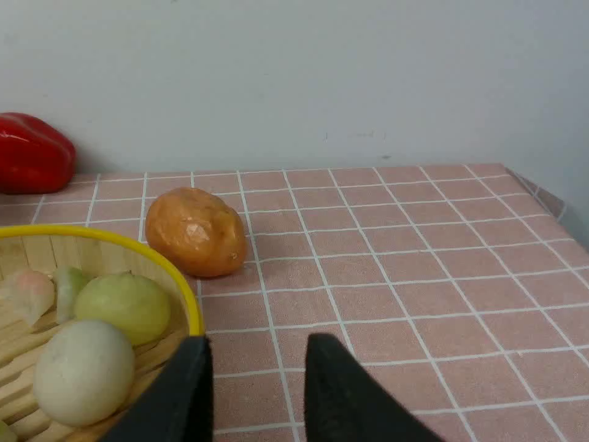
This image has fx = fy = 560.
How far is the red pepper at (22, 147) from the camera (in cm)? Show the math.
True size: about 7.5 cm
Edges: (22, 113), (22, 193)
Apparent size = 193 - 113 = 80 px
Distance from the camera = focal length * true size / apparent size = 560 * 7.5 / 80 = 52.5 cm
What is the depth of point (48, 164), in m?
0.522
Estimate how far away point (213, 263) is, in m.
0.393
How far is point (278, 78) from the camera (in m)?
0.546
